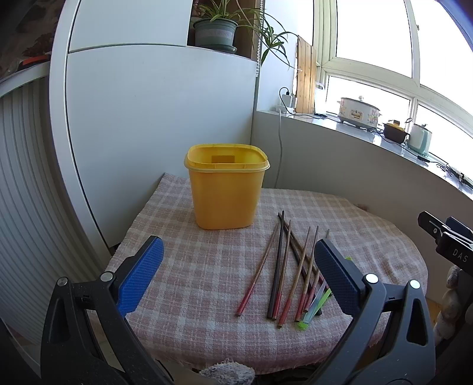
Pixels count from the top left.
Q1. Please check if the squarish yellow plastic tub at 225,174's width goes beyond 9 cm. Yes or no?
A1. Yes

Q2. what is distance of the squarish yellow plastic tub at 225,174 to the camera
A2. 27.9 cm

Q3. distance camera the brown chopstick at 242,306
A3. 20.8 cm

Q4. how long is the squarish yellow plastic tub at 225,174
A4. 17.1 cm

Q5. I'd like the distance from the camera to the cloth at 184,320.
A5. 18.4 cm

